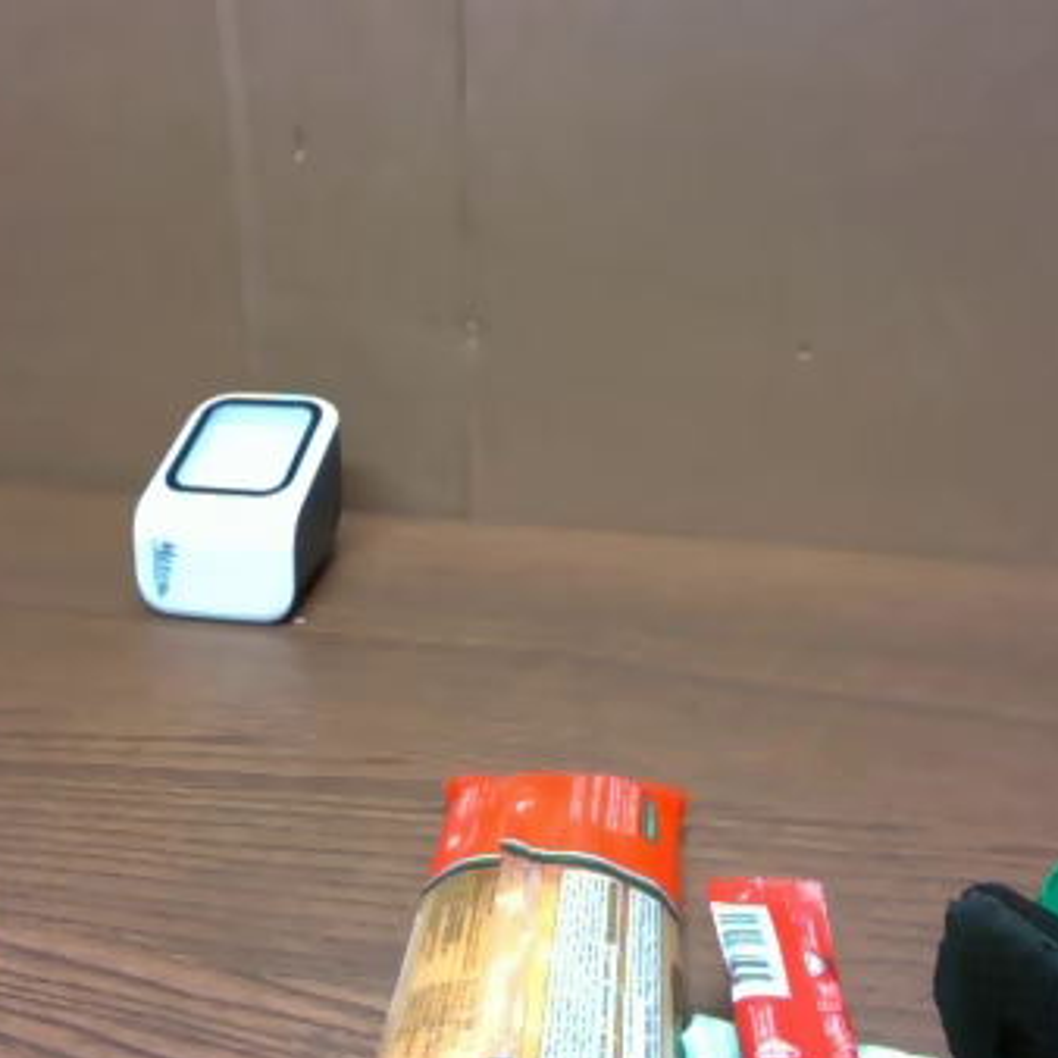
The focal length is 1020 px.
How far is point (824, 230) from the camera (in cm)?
53.6
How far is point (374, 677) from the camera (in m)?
0.483
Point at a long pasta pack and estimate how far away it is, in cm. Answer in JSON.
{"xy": [533, 1031], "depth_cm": 25.8}
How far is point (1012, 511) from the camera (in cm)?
56.8
